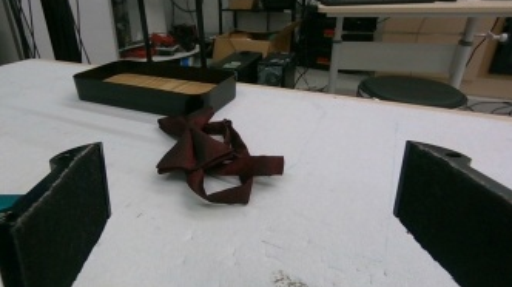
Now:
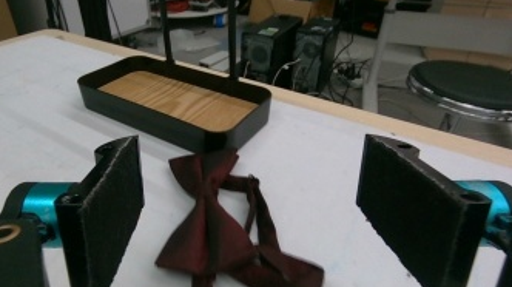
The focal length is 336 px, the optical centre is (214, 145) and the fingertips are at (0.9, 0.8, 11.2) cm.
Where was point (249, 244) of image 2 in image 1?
[228, 147]
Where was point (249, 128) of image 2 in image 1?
[221, 98]
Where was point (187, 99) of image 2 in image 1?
[168, 86]
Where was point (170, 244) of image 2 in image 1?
[166, 157]
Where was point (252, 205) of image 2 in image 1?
[227, 138]
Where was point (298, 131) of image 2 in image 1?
[261, 101]
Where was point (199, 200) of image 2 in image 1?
[185, 133]
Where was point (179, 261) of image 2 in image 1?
[175, 163]
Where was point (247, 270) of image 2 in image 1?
[226, 166]
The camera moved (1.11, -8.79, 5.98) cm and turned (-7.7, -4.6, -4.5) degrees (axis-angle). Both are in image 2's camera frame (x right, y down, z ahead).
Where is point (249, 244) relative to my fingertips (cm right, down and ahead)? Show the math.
In image 1: (228, 147)
Lens distortion: small
With the camera's turn undone = (228, 147) rotated by (7.7, 4.6, 4.5) degrees = (257, 104)
Shift in y = 104 - 244 = -140 px
Pixels from centre = 104 - 145 = -41 px
Depth = (focal length × move down - pixels from centre × move ahead) / shift = (336 × (-8.79) - (-41) × 5.98) / (-140) = (-2953.44 - (-245.18)) / (-140) = -2708.26 / (-140) = 19.3 cm
Right of the camera = (x - centre x) × depth / focal length = (249 - 214) × 19.3 / 336 = 2.0 cm
Down from the camera = (y - centre y) × depth / focal length = (244 - 145) × 19.3 / 336 = 5.7 cm
From the fingertips = (right, down, depth) - fingertips = (2.0, 5.7, 19.3) - (0.9, 0.8, 11.2) = (1.1, 4.9, 8.1) cm
If I closed now, would that point be between the fingertips? no
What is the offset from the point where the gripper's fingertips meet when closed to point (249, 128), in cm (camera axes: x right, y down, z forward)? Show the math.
In image 1: (221, 98)
Lens distortion: small
With the camera's turn undone = (221, 98) rotated by (7.7, 4.6, 4.5) degrees = (254, 52)
Shift in y = 52 - 128 = -76 px
Pixels from centre = 52 - 145 = -93 px
Depth = (focal length × move down - pixels from centre × move ahead) / shift = (336 × (-8.79) - (-93) × 5.98) / (-76) = (-2953.44 - (-556.14)) / (-76) = -2397.3 / (-76) = 31.5 cm
Right of the camera = (x - centre x) × depth / focal length = (249 - 214) × 31.5 / 336 = 3.3 cm
Down from the camera = (y - centre y) × depth / focal length = (128 - 145) × 31.5 / 336 = -1.6 cm
From the fingertips = (right, down, depth) - fingertips = (3.3, -1.6, 31.5) - (0.9, 0.8, 11.2) = (2.4, -2.4, 20.3) cm
If I closed now, would that point be between the fingertips? no
